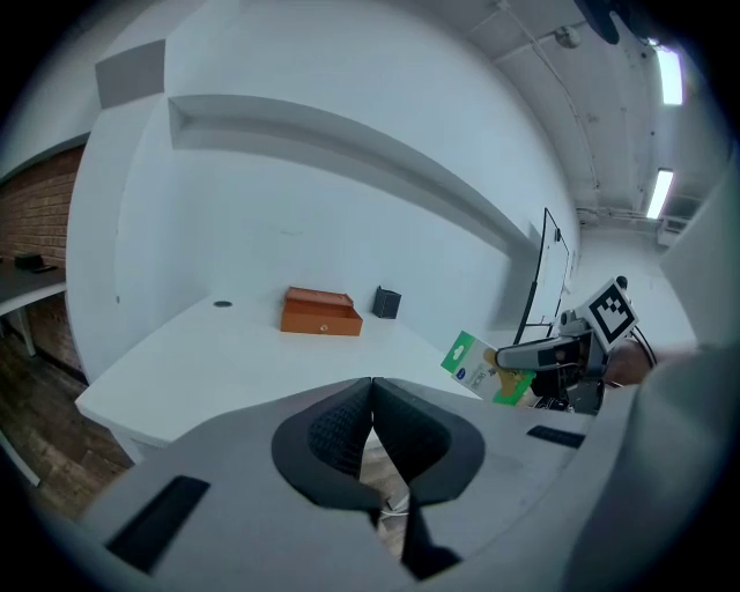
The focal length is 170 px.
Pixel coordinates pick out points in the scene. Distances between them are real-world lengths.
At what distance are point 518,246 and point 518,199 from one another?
48.0 cm

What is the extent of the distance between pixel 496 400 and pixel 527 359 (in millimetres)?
71

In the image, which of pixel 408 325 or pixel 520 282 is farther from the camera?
pixel 520 282

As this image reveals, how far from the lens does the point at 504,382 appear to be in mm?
185

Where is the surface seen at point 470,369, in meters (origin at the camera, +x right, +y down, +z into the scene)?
(0.140, 0.103, 0.216)

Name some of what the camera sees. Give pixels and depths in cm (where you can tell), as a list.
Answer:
- small dark block [385,304]: 73.1 cm
- orange open box [322,311]

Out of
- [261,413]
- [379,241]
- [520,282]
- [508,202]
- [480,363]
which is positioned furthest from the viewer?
[520,282]

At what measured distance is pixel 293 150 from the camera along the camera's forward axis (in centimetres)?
47.9

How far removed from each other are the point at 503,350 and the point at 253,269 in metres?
0.716

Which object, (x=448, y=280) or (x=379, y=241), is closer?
(x=379, y=241)

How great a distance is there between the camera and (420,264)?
829 millimetres

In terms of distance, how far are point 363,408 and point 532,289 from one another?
1.404 metres

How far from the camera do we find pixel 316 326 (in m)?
0.460

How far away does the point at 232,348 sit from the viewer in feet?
0.974

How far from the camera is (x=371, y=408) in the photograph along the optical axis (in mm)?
99

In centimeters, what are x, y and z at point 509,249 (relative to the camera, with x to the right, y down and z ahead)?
(108.2, -36.8, 112.5)

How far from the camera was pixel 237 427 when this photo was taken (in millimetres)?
48

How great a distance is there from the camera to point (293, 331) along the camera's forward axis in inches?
17.23
